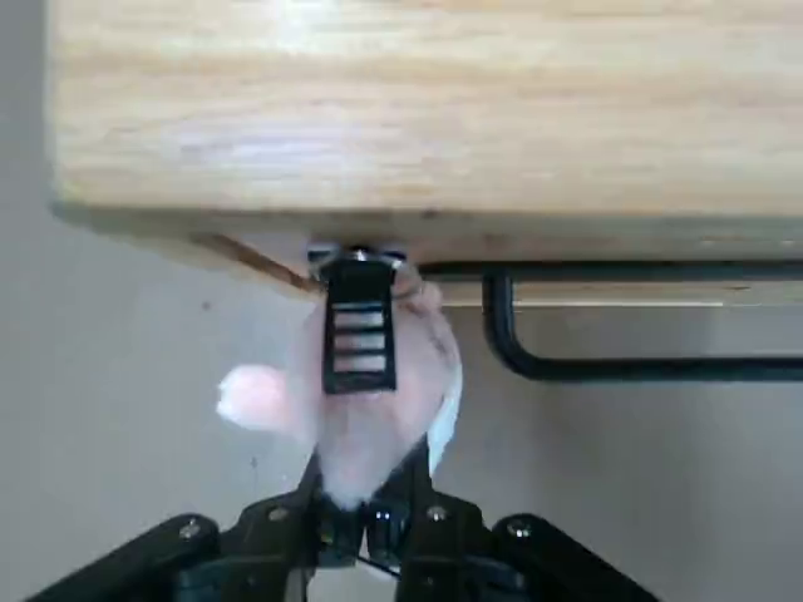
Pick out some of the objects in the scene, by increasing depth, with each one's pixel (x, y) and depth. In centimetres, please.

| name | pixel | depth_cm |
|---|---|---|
| black metal bar | [763, 270] | 13.7 |
| black metal bar | [499, 326] | 14.1 |

